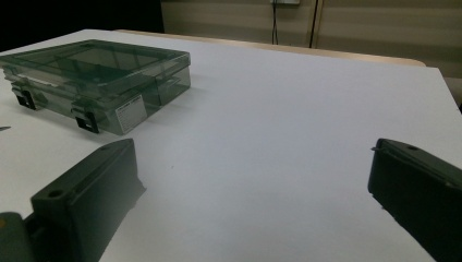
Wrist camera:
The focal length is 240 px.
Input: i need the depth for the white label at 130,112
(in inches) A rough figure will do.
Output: Approximately 10 in.
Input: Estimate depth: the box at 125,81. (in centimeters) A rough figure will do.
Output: Its depth is about 23 cm.
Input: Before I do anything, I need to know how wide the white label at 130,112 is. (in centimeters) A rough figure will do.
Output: It's about 3 cm across.
